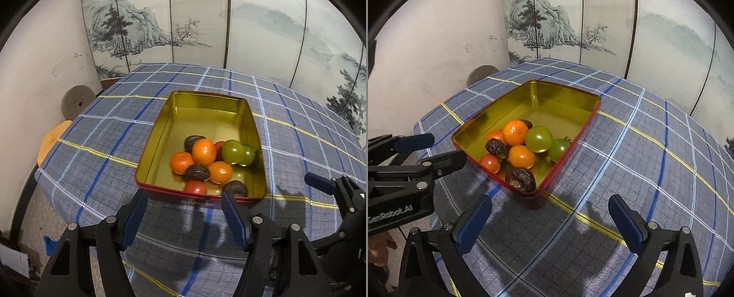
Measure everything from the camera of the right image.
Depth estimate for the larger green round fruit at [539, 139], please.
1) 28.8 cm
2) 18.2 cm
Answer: 2
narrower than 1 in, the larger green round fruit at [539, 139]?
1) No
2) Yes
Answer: 1
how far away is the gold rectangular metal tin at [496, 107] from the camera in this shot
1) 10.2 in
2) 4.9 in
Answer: 1
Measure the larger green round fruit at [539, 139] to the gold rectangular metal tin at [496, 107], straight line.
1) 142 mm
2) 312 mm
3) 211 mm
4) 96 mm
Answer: 1
